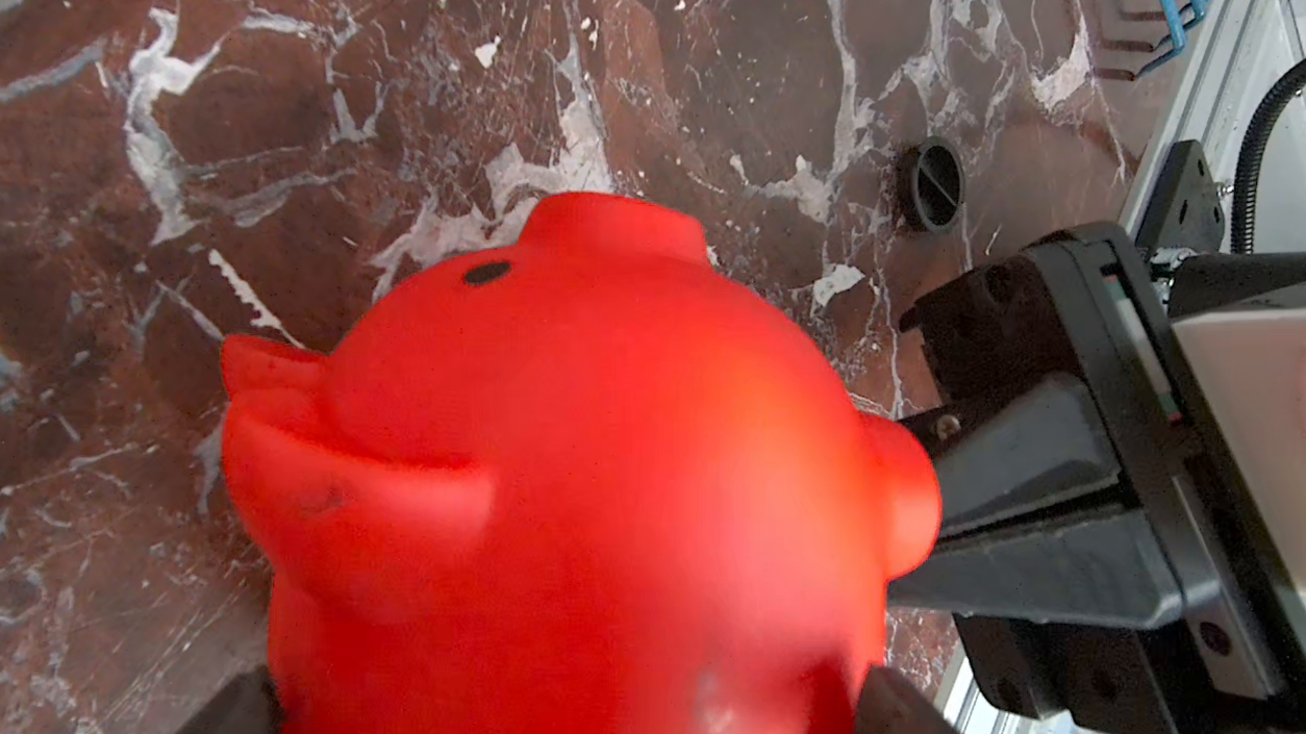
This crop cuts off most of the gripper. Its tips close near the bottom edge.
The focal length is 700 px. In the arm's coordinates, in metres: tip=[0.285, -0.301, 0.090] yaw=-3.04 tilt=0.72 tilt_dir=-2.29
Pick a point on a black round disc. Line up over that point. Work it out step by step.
Black round disc: at (934, 182)
Going straight down, the gripper lands at: (563, 707)
Error right in the picture ≈ 0.213 m
Error up in the picture ≈ 0.095 m
Picture right, in the arm's axes = (cos(yaw), sin(yaw)) = (cos(-3.04), sin(-3.04)) = (-0.995, -0.101)
Picture up, in the arm's axes = (-sin(yaw), cos(yaw)) = (0.101, -0.995)
Move = error right · picture right + error up · picture up = 0.213 · (-0.995, -0.101) + 0.095 · (0.101, -0.995) = (-0.202, -0.116) m
Goal = tip + move = (0.285, -0.301) + (-0.202, -0.116) = (0.083, -0.417) m
Length of the move = √((-0.202)² + (-0.116)²) = 0.233 m
Lined up before moving (within 0.02 m)? 0.233 ≥ 0.02, so no
